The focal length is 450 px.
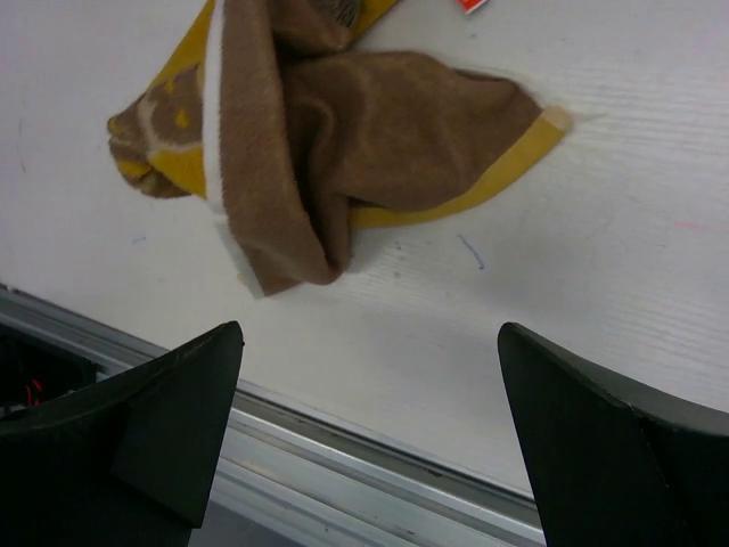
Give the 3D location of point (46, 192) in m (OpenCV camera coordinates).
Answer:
(-0.283, -0.076, 0.382)

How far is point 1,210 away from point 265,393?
0.314 m

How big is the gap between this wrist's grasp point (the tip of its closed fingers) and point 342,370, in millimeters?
161

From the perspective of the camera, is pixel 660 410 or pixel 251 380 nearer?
pixel 660 410

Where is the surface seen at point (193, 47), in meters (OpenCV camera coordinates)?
(-0.072, -0.093, 0.177)

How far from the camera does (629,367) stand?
236 millimetres

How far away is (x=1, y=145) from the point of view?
39.3 cm

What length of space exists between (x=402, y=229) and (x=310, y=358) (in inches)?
4.41

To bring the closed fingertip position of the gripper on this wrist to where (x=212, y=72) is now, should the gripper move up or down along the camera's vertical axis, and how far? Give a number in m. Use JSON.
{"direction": "up", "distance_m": 0.094}

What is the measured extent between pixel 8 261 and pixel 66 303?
0.083 meters

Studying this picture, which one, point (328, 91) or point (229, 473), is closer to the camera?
point (328, 91)

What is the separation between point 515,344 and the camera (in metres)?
0.134

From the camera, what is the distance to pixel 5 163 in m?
0.396

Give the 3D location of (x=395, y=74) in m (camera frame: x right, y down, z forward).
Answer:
(0.011, -0.101, 0.220)

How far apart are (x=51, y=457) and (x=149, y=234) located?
31.7 centimetres

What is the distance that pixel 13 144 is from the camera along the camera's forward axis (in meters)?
0.387

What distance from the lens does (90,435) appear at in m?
0.070

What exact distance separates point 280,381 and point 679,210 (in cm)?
26.4

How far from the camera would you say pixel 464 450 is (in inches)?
11.03

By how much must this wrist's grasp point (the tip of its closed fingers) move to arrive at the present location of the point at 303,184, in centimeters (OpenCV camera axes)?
(-3.5, -6.8, 8.3)

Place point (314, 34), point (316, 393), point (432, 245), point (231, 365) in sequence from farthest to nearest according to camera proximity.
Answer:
point (316, 393), point (432, 245), point (314, 34), point (231, 365)

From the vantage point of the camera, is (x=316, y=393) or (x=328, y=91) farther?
(x=316, y=393)

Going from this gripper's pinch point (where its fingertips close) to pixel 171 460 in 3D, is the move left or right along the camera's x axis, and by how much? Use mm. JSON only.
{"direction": "left", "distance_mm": 43}

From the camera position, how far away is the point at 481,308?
0.260 m

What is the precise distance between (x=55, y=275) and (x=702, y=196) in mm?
481

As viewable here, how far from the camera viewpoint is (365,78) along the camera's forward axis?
0.219m

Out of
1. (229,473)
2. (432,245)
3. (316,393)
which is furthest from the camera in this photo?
(229,473)
